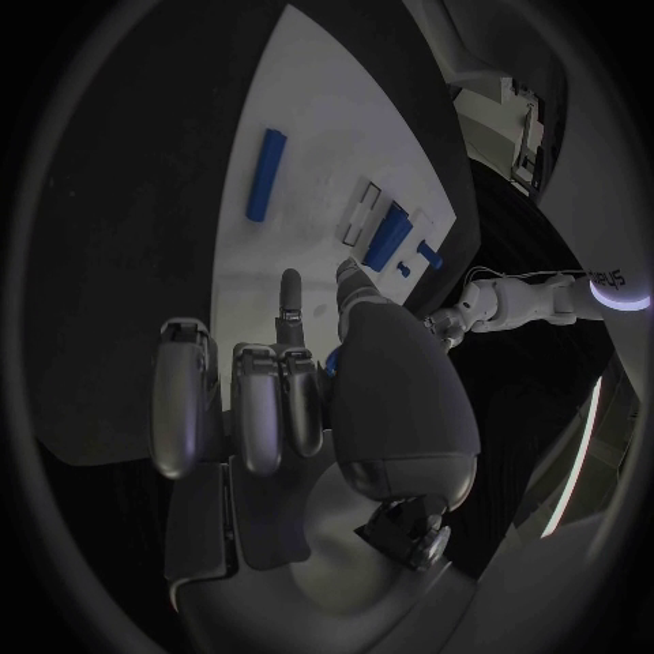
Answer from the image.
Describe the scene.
A dark robotic hand reaches over a white surface with several blue pieces and a pale rectangular item on it. A light-colored robot arm is at the right, and the surroundings are mostly dark.
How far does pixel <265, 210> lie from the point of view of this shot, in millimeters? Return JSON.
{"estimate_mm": 118}
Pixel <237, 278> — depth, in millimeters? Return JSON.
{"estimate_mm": 153}
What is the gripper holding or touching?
Possibly a blue object, mostly hidden by the fingers
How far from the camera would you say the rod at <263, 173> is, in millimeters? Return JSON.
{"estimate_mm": 100}
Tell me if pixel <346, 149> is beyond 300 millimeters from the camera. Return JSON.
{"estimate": false}
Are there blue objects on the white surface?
Yes, there are several blue objects on the white surface.
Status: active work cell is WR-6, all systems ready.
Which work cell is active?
The active work cell is WR-6.
